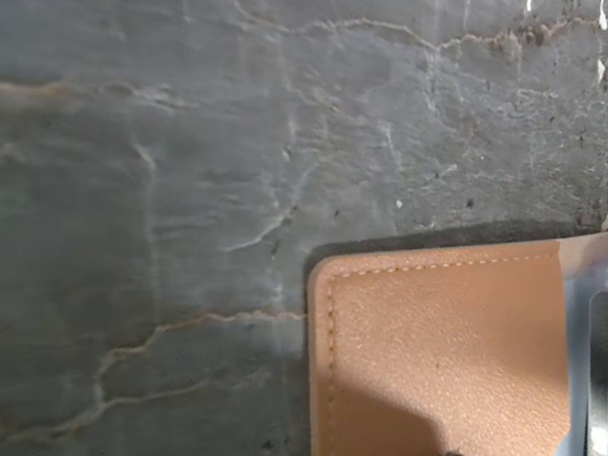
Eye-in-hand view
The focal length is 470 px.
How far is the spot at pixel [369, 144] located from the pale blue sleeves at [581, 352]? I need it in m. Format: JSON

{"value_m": 0.072}

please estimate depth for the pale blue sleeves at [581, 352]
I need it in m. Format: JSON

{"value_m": 0.102}

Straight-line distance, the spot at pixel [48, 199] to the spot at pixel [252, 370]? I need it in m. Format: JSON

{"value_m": 0.037}

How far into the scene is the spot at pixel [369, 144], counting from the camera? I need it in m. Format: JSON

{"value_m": 0.088}

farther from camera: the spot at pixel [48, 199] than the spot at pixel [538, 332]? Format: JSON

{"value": false}

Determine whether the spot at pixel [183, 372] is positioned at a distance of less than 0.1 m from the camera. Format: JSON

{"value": true}

